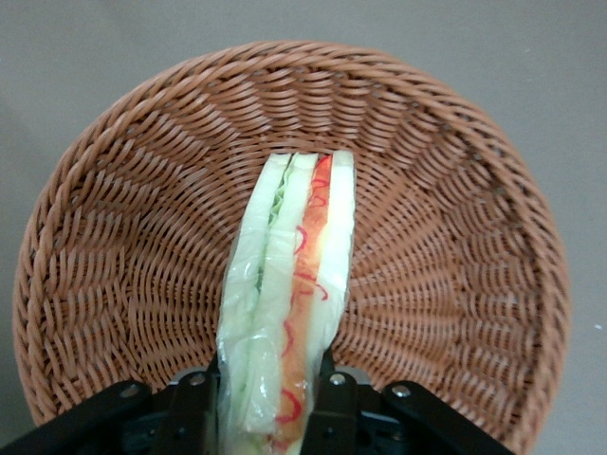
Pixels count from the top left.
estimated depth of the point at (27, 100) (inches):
9.1
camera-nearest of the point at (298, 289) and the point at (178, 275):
point at (298, 289)
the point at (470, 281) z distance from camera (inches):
9.1
